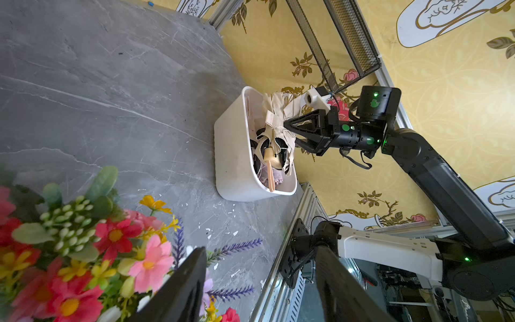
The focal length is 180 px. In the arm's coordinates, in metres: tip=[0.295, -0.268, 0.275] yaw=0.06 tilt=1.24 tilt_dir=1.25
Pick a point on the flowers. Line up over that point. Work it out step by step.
Flowers: pixel (83, 250)
Where the gripper would land: (113, 277)
Offset right in the picture: about -0.062 m
Offset up in the picture: about 0.006 m
Picture right, in the arm's axes = (cos(yaw), sin(yaw)) = (cos(0.06), sin(0.06)) = (0.998, 0.060)
Picture up, in the arm's axes = (-sin(yaw), cos(yaw)) = (-0.060, 0.998)
Move = offset right * picture right + offset up * picture up = -0.062 * (0.998, 0.060) + 0.006 * (-0.060, 0.998) = (-0.062, 0.002) m
New position = tip + move = (0.295, -0.268) + (-0.062, 0.002) = (0.233, -0.266) m
Length of the move = sqrt((-0.062)^2 + 0.002^2) = 0.062 m
Lined up already (within 0.02 m)? 0.062 >= 0.02, so no
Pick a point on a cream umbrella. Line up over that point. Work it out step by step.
Cream umbrella: pixel (274, 117)
Where the gripper would land: (113, 277)
Offset right in the picture: about 0.143 m
Offset up in the picture: about 0.270 m
Picture right, in the arm's axes = (cos(yaw), sin(yaw)) = (cos(0.06), sin(0.06)) = (0.998, 0.060)
Picture up, in the arm's axes = (-sin(yaw), cos(yaw)) = (-0.060, 0.998)
Move = offset right * picture right + offset up * picture up = 0.143 * (0.998, 0.060) + 0.270 * (-0.060, 0.998) = (0.127, 0.278) m
New position = tip + move = (0.295, -0.268) + (0.127, 0.278) = (0.422, 0.010) m
Length of the move = sqrt(0.127^2 + 0.278^2) = 0.306 m
Lined up already (within 0.02 m)? 0.306 >= 0.02, so no
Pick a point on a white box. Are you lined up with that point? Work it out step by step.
White box: pixel (233, 167)
Where the gripper would land: (113, 277)
Offset right in the picture: about 0.120 m
Offset up in the picture: about 0.182 m
Picture right, in the arm's axes = (cos(yaw), sin(yaw)) = (cos(0.06), sin(0.06)) = (0.998, 0.060)
Picture up, in the arm's axes = (-sin(yaw), cos(yaw)) = (-0.060, 0.998)
Move = offset right * picture right + offset up * picture up = 0.120 * (0.998, 0.060) + 0.182 * (-0.060, 0.998) = (0.109, 0.189) m
New position = tip + move = (0.295, -0.268) + (0.109, 0.189) = (0.404, -0.079) m
Length of the move = sqrt(0.109^2 + 0.189^2) = 0.218 m
Lined up (within 0.02 m)? 0.218 >= 0.02, so no
